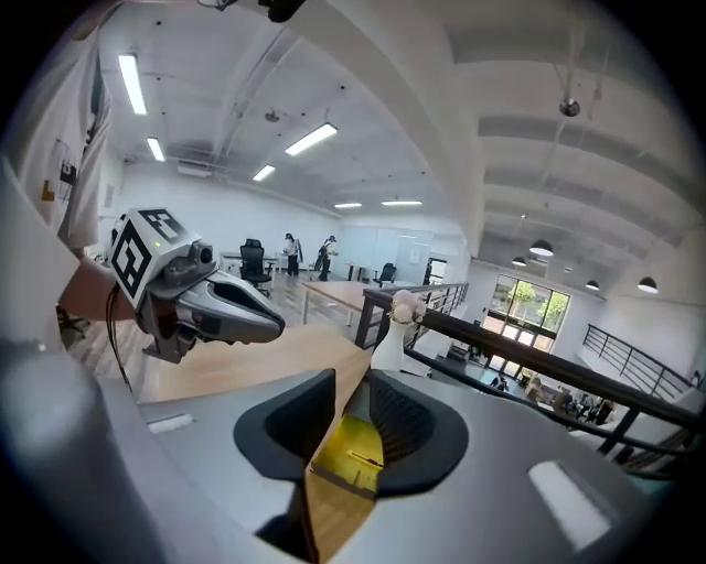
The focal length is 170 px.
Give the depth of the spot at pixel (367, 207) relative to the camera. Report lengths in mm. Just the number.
5862
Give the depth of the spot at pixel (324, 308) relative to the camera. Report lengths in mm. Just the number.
3395
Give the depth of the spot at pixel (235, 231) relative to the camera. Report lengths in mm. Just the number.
4432
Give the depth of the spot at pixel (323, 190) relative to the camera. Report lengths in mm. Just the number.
5855
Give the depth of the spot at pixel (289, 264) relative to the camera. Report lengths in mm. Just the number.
5093
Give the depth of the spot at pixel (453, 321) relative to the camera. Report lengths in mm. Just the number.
658
